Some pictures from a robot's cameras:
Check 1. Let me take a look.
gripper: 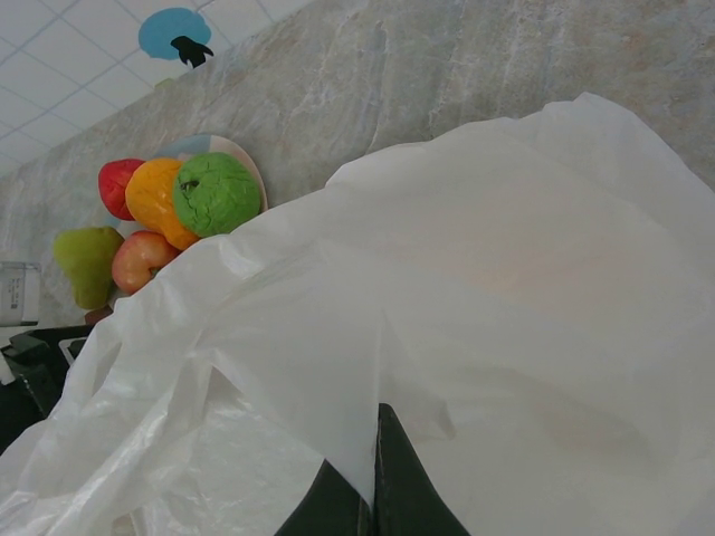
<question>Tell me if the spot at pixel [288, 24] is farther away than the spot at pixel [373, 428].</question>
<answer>Yes</answer>
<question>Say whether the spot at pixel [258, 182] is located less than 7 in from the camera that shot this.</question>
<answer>No</answer>
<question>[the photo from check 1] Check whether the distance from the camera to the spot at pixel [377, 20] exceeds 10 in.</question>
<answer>Yes</answer>
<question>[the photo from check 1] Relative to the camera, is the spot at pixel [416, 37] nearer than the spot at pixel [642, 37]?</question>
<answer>No</answer>
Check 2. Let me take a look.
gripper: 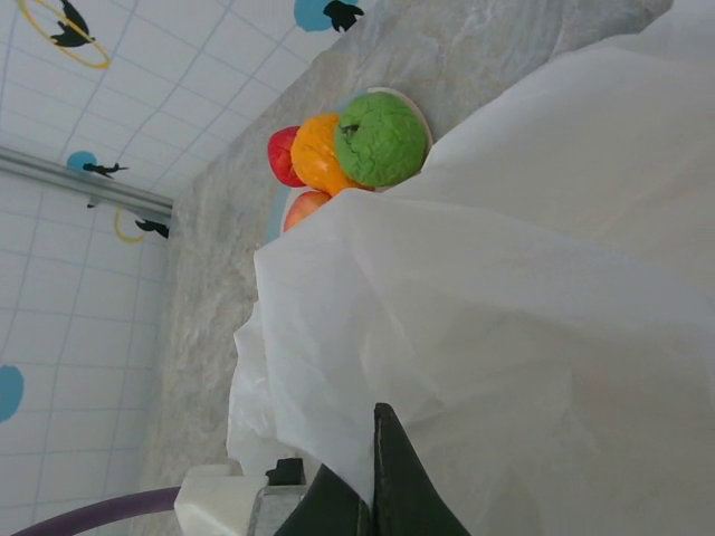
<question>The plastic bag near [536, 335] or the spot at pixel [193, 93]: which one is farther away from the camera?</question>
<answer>The spot at pixel [193, 93]</answer>
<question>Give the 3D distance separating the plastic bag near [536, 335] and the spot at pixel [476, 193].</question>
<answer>~3.0 in</answer>
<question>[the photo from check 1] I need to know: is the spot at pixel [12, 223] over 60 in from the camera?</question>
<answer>No</answer>
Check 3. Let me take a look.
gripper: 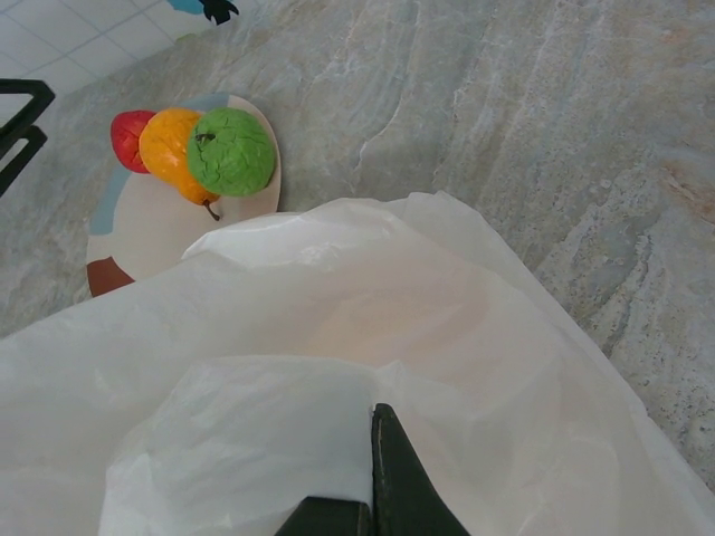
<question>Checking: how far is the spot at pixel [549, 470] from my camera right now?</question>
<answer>~8.0 in</answer>
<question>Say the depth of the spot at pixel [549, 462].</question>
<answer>~8.0 in</answer>
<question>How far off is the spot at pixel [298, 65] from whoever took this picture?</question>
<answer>~16.3 in</answer>
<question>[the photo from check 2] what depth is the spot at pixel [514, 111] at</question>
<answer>~8.5 in</answer>
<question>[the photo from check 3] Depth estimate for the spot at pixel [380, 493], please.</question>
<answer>~2.4 in</answer>
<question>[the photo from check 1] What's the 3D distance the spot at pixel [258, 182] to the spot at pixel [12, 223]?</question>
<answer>~18.1 in</answer>
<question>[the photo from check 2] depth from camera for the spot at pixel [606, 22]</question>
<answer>~10.4 in</answer>
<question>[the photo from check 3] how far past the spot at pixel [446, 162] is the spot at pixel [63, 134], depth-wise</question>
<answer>~10.4 in</answer>
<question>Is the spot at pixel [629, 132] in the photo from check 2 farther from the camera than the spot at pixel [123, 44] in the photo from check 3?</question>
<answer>No</answer>
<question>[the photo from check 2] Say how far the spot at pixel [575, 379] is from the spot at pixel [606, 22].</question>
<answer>~8.5 in</answer>
